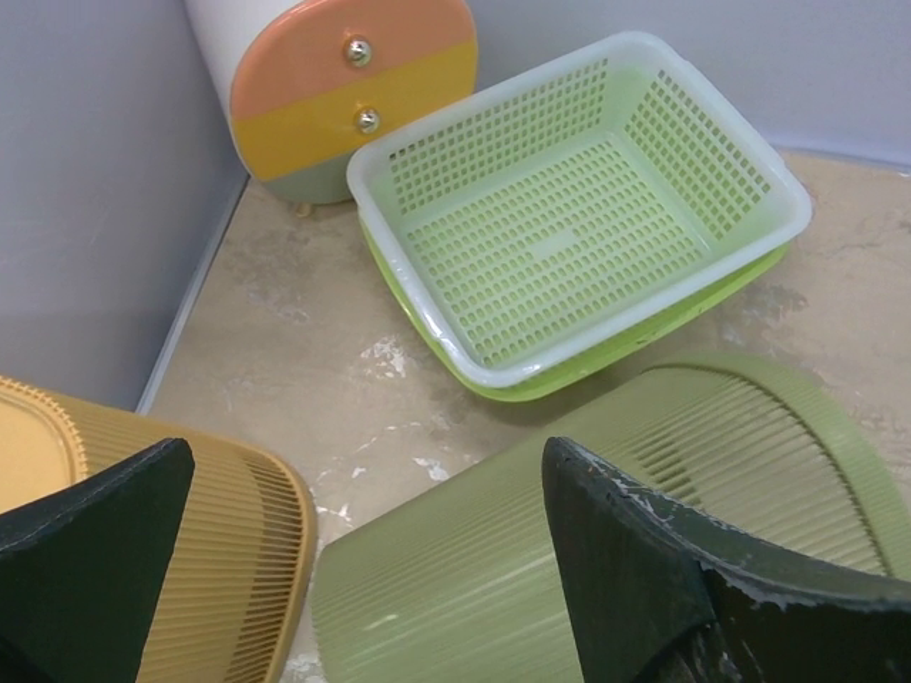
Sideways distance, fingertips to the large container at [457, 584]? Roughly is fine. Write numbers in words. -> Right thirty-seven millimetres
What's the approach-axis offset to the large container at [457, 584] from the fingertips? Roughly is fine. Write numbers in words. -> Thirty-eight millimetres
